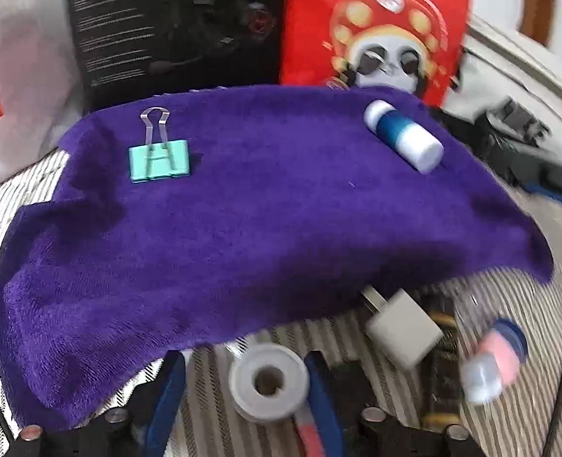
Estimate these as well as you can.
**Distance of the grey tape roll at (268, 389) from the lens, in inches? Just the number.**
3.8

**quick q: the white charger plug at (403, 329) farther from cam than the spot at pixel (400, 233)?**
no

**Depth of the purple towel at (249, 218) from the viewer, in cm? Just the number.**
17.8

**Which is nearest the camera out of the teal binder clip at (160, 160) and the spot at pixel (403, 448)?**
spot at pixel (403, 448)

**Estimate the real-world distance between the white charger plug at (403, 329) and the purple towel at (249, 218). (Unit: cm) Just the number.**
10.7

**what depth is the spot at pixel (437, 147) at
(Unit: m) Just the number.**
0.233

